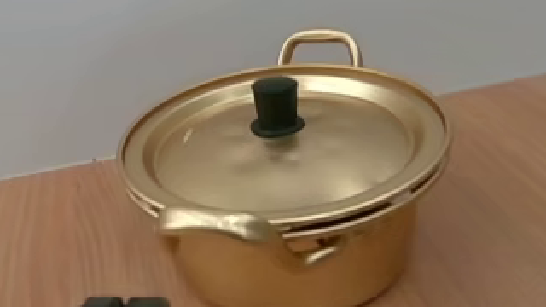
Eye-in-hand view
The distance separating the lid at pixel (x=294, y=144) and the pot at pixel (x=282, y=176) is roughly 1.1 in.
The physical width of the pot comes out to 6.1 in.
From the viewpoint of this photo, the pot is 12.0 in away.
